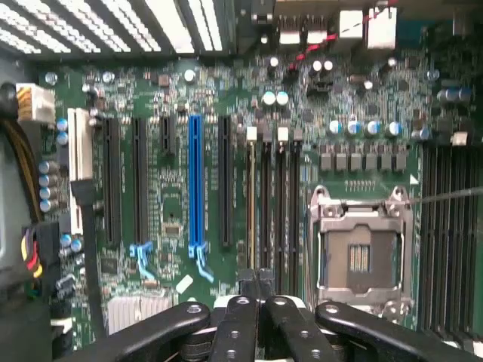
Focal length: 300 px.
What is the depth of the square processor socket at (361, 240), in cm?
21.4
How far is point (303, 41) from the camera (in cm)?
19.9
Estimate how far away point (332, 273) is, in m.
0.212
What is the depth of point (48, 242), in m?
0.205
